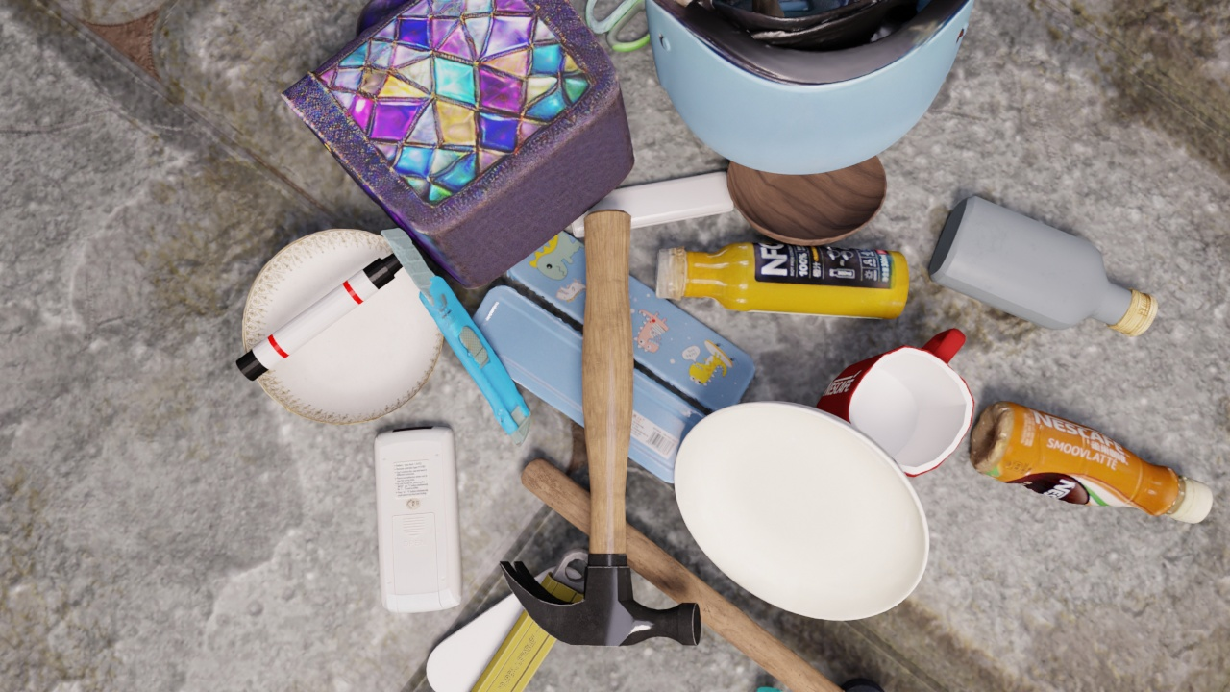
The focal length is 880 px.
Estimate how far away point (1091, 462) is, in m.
0.627
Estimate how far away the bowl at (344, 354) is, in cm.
66.4
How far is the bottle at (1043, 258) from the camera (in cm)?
68.0
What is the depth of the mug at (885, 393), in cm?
64.3
